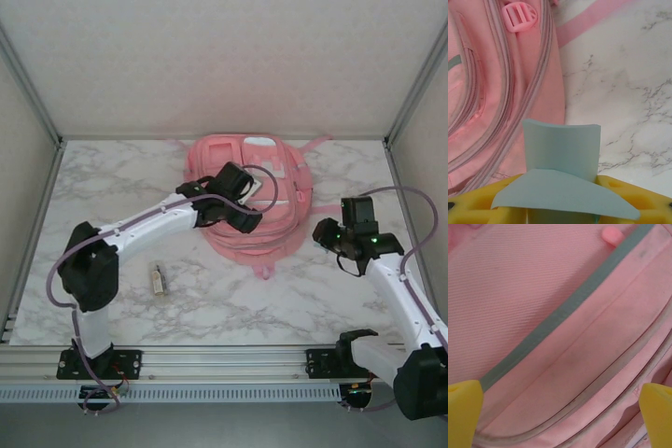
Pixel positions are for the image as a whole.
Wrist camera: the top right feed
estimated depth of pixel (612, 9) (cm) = 22.5
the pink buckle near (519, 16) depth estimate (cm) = 20.9
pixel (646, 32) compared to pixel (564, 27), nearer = pixel (646, 32)
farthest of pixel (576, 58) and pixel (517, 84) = pixel (576, 58)
